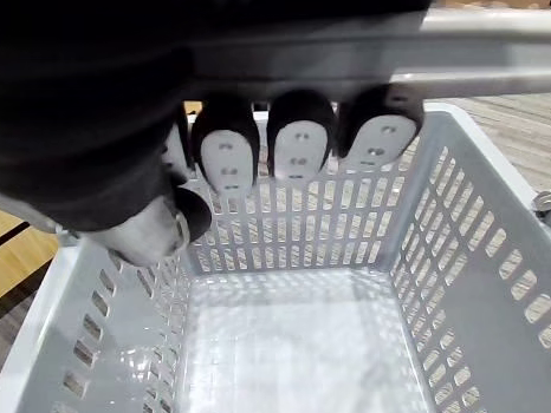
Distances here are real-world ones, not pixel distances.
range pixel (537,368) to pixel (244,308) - 250 millimetres
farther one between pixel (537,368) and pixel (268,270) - Pixel (268,270)
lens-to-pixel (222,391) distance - 328 millimetres
